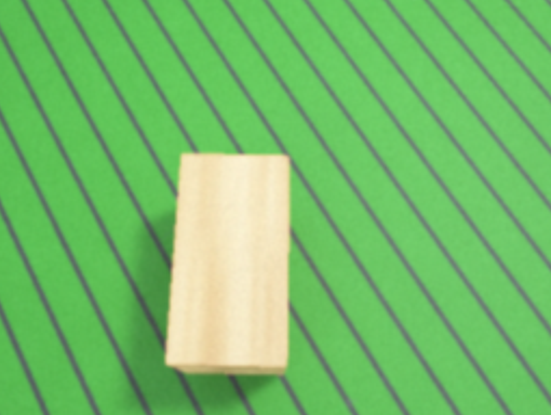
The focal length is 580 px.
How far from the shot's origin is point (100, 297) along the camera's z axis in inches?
7.10

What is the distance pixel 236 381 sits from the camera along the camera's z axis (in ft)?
0.566

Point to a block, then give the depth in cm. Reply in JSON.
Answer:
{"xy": [230, 266], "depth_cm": 14.7}

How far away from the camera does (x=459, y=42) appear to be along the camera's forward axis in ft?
0.697

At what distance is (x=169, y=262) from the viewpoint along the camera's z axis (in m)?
0.184

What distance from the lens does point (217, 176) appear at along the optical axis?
0.510 ft
